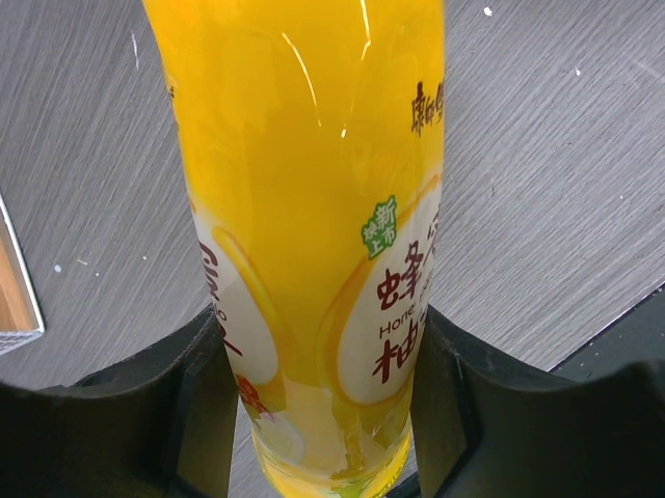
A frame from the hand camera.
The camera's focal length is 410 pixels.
[INFO] the point at (135,328) z distance from camera: 362 millimetres
[INFO] nearer of the point at (176,376) and the point at (530,252): The point at (176,376)
[INFO] est. distance the point at (370,403) to the point at (643,279): 240 millimetres
[INFO] range offset the point at (151,176) behind the point at (370,403): 222 millimetres
[INFO] Euclidean the point at (151,176)–the point at (530,252): 280 millimetres
[INFO] the point at (643,279) depth estimate: 249 millimetres
[INFO] camera-to-point at (147,432) distance: 65 millimetres
